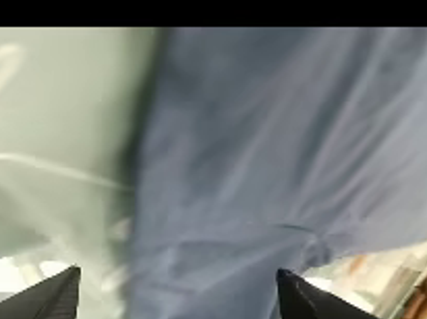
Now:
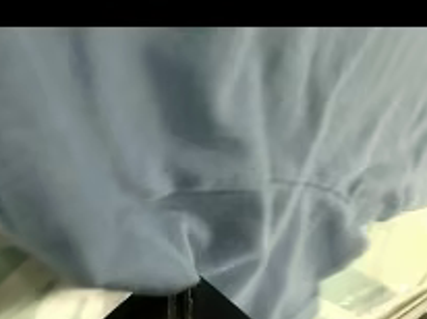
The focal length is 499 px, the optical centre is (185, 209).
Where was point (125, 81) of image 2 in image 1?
[218, 159]
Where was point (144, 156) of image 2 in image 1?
[211, 205]
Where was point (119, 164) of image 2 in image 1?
[199, 207]
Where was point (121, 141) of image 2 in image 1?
[205, 193]
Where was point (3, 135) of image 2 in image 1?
[159, 176]
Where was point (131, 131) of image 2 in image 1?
[211, 188]
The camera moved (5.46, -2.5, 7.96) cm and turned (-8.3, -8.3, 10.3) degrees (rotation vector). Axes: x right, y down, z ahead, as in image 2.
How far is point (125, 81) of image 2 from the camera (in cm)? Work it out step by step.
In image 1: (218, 159)
Lens distortion: small
Corrected for the turn = (218, 159) rotated by (8.3, 8.3, -10.3) degrees = (277, 71)
Disparity in x = 277 - 125 = 152 px
Pixels from centre = 277 - 185 = 92 px
Depth = (focal length · move right - pixels from centre · move ahead) / disparity = (499 · 5.46 - 92 · 7.96) / 152 = (2724.54 - 732.32) / 152 = 1992.22 / 152 = 13.1 cm
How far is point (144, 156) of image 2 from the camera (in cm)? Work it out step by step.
In image 1: (211, 205)
Lens distortion: small
Corrected for the turn = (211, 205) rotated by (8.3, 8.3, -10.3) degrees = (277, 120)
Disparity in x = 277 - 144 = 133 px
Pixels from centre = 277 - 185 = 92 px
Depth = (focal length · move right - pixels from centre · move ahead) / disparity = (499 · 5.46 - 92 · 7.96) / 133 = (2724.54 - 732.32) / 133 = 1992.22 / 133 = 15.0 cm
